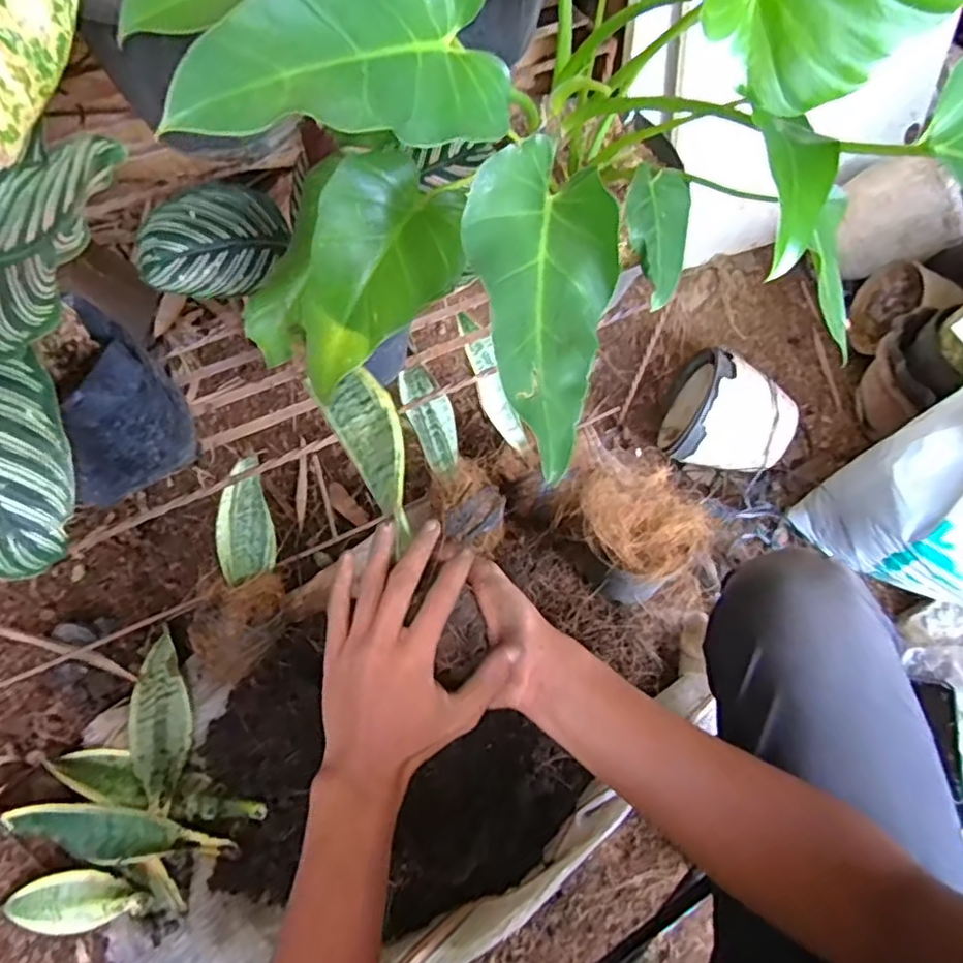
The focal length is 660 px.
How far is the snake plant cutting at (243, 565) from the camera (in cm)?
82.0
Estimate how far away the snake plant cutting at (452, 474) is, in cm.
86.4
